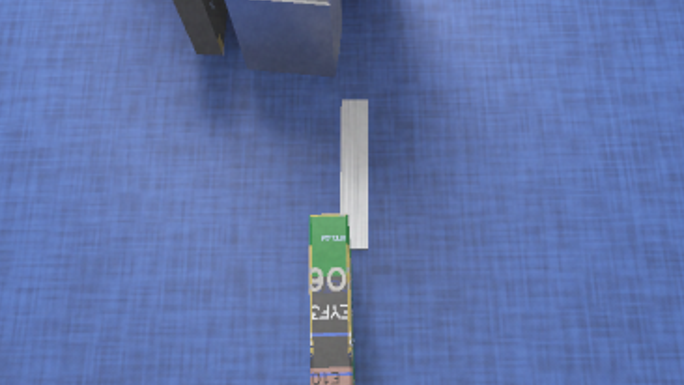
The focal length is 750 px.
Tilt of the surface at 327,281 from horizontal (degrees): 0°
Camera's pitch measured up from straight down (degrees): 17°
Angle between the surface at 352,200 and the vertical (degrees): 90°
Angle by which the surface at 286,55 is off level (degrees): 90°
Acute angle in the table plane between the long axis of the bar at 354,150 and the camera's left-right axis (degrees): 89°
